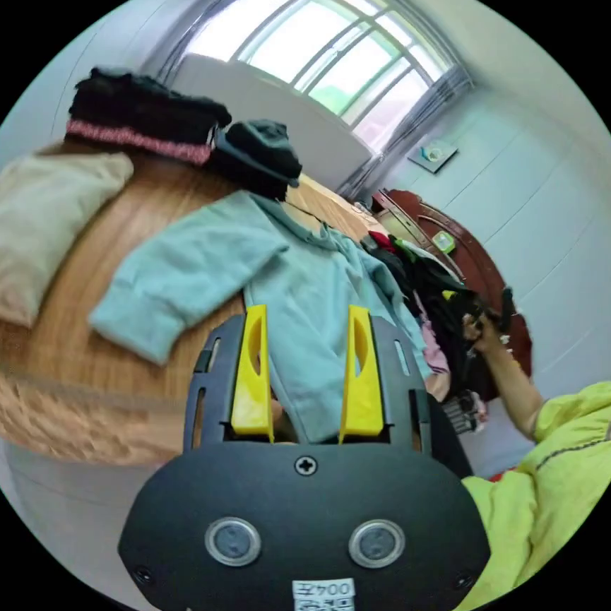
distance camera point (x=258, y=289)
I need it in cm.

Roughly 42.6 cm from the viewpoint.

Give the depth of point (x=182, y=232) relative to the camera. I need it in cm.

The depth is 38.4 cm.

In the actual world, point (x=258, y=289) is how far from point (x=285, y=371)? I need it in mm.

My estimate is 196 mm.

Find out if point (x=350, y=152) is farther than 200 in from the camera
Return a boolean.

False

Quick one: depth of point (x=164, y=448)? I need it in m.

Looks like 0.201 m.

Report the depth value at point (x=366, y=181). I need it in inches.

Looks like 112.9 in.

